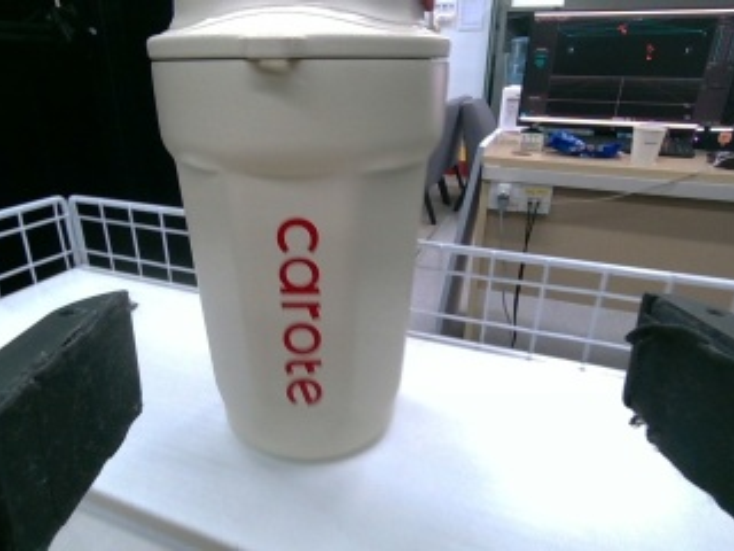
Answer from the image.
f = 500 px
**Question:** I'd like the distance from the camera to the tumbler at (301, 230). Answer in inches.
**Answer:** 5.5 inches

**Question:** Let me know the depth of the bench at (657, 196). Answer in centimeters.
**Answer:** 134.9 centimeters

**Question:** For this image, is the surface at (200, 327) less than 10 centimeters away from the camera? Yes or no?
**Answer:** No

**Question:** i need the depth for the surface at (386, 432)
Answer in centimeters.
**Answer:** 19.7 centimeters

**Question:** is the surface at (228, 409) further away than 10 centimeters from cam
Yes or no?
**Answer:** Yes

